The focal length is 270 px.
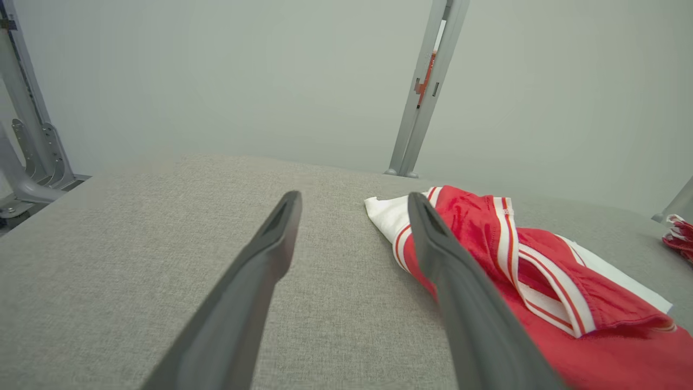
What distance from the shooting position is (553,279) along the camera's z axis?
0.722ft

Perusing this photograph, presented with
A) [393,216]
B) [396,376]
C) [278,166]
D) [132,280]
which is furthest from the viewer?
[278,166]

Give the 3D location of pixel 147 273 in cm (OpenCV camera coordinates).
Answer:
(-17.4, 7.6, 22.4)

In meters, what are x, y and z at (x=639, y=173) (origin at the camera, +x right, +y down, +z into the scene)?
(0.943, -0.041, 0.807)

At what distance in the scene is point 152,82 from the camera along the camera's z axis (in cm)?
65.2

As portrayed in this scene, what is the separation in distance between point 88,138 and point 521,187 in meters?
1.297

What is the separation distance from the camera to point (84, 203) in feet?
0.961

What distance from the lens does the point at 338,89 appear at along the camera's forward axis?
2.195ft

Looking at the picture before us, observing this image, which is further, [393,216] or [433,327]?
[393,216]

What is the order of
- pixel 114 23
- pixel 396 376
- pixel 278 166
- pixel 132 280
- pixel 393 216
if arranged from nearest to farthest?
pixel 396 376, pixel 132 280, pixel 393 216, pixel 278 166, pixel 114 23

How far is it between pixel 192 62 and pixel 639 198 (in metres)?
1.433

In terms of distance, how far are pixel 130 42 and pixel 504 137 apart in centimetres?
99.6

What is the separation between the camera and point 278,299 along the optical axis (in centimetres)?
22.1

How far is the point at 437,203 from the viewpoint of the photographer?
28.0 centimetres

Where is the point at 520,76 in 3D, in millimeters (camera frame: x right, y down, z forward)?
(441, -278, 659)

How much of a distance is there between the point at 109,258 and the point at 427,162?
2.389 ft

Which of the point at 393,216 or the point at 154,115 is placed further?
the point at 154,115

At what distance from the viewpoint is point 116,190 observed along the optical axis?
318 mm

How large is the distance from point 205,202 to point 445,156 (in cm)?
65.7

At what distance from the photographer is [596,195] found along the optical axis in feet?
2.776

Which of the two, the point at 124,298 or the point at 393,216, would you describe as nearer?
the point at 124,298

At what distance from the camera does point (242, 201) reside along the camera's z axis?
12.79 inches

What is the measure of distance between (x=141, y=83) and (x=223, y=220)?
1.990ft
